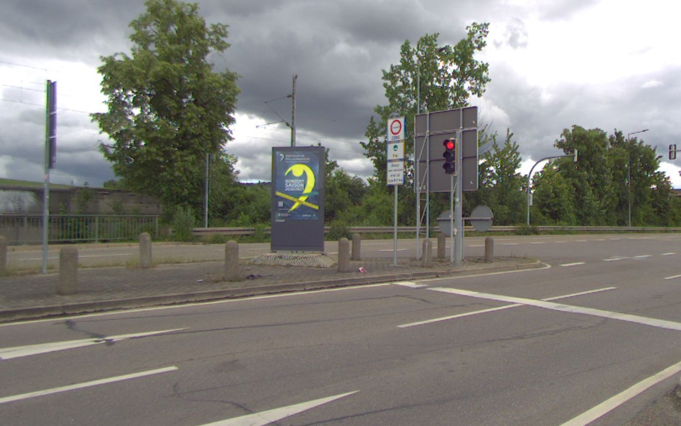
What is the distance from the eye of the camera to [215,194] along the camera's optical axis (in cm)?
2607

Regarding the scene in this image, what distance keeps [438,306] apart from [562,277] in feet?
16.9

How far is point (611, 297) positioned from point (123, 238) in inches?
683

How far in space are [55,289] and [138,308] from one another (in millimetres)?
1535

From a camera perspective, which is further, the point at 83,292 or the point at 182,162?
the point at 182,162

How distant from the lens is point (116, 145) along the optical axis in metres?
25.7

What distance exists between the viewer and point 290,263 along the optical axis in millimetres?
13053

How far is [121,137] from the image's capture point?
23.7 meters

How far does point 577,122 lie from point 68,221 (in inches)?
1760

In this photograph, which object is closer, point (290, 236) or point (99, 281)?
point (99, 281)

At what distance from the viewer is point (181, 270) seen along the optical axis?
1131cm

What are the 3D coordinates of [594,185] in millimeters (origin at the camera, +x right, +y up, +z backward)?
(25920, 2696, -53747)

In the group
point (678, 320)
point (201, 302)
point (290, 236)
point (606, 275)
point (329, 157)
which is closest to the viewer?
point (678, 320)

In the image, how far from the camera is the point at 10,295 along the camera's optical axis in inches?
327

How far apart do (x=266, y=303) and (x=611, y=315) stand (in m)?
5.11

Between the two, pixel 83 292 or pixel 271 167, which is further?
pixel 271 167

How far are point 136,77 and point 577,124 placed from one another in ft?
142

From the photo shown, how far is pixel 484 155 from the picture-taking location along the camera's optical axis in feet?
137

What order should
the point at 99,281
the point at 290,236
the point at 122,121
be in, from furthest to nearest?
the point at 122,121, the point at 290,236, the point at 99,281

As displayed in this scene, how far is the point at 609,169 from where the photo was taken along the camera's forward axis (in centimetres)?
5701

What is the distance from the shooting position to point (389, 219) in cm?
3423

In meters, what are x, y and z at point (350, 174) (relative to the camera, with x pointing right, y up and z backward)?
(1.16, 3.78, -56.98)

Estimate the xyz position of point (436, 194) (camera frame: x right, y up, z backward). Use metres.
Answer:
(6.79, 1.25, -37.99)
